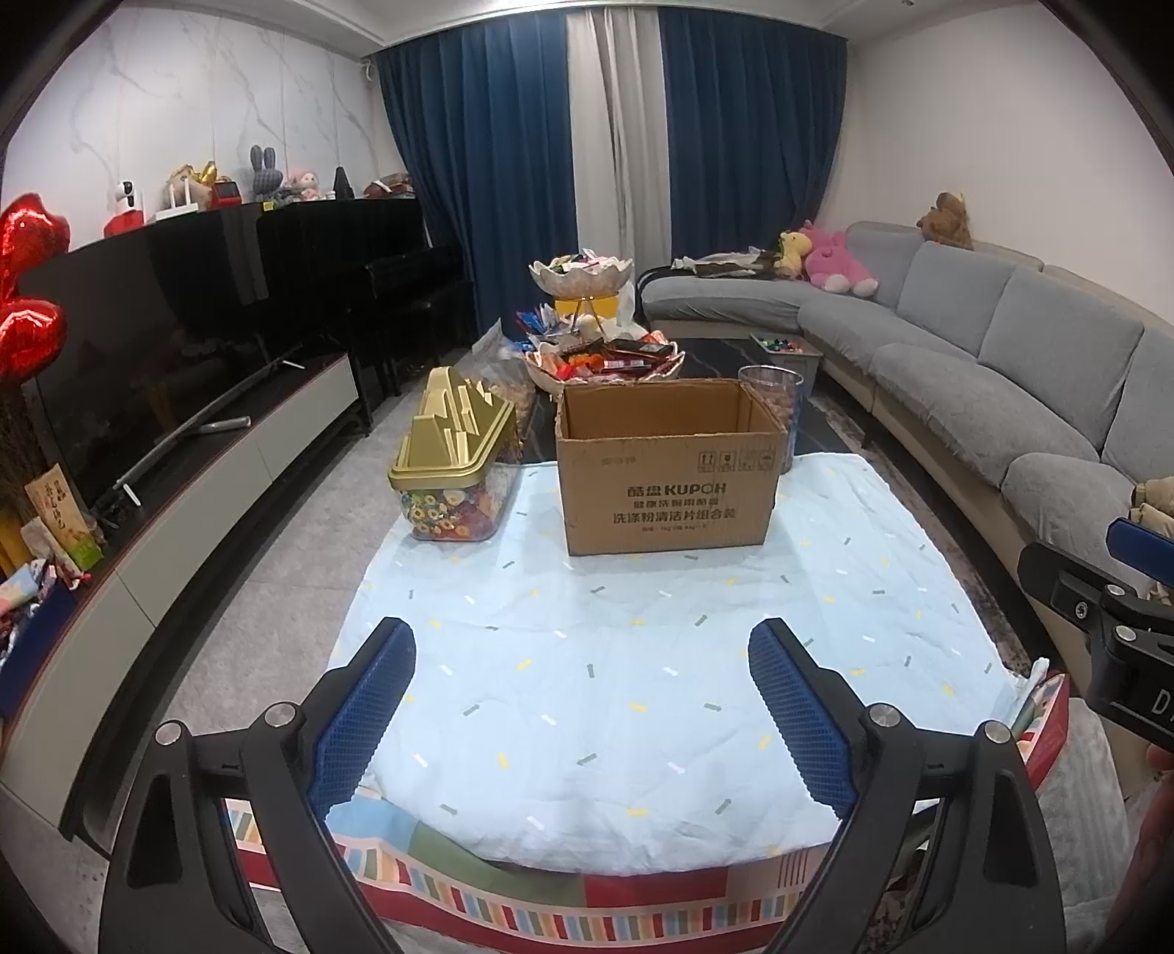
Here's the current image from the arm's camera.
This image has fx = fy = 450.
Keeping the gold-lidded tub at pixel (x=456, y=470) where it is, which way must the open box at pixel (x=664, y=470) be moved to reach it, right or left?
left

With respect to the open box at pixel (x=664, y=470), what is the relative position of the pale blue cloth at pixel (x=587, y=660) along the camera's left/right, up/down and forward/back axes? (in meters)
left: 0.077m, down: 0.177m, back: 0.046m

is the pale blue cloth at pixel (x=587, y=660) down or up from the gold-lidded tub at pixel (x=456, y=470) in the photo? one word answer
down

